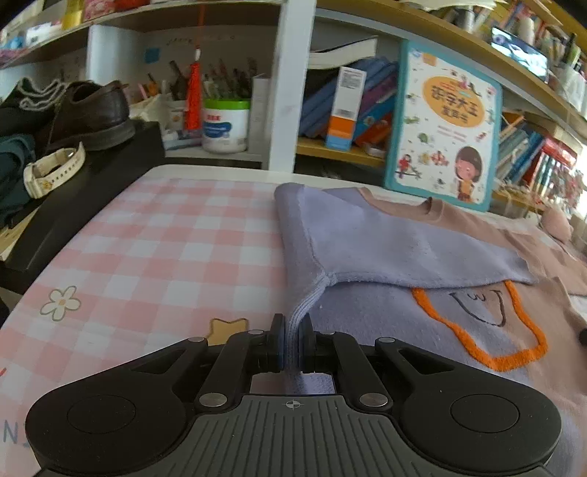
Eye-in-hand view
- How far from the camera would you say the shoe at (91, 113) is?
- Approx. 25.3 cm.
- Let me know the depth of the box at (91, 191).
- Approx. 24.2 cm.
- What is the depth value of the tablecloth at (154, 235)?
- Approx. 23.7 cm.
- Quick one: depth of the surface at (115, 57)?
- Approx. 38.9 cm.
